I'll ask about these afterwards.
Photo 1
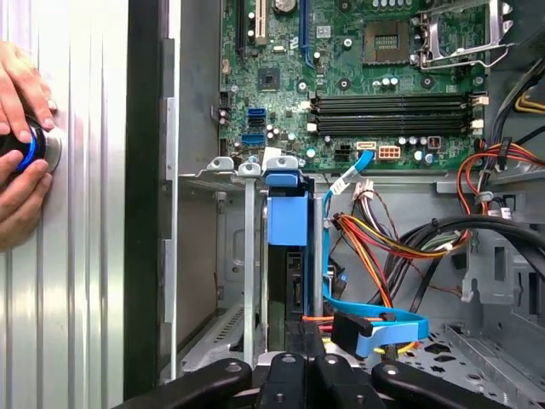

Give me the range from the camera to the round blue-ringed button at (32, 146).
13.8 inches.
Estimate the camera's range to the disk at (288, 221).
7.2 inches.
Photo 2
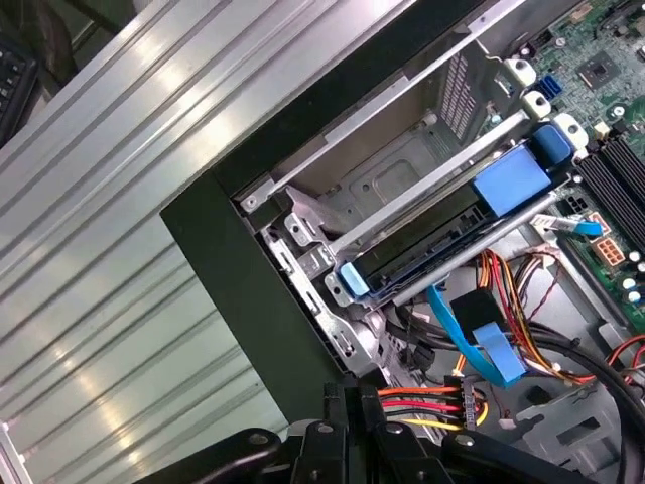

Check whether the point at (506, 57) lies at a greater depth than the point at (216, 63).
Nope.
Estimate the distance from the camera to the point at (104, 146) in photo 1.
14.6 inches.
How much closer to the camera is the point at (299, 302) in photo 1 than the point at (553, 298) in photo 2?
4.8 inches.
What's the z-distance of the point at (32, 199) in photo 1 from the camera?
14.0 inches.
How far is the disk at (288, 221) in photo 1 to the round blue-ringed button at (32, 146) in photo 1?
12.5 inches.
